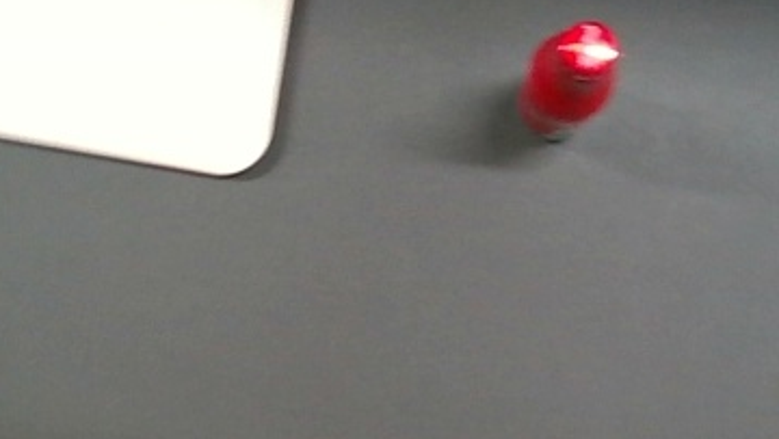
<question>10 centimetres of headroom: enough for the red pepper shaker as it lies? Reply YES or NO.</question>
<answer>NO</answer>
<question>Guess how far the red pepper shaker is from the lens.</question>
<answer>43.4 centimetres</answer>
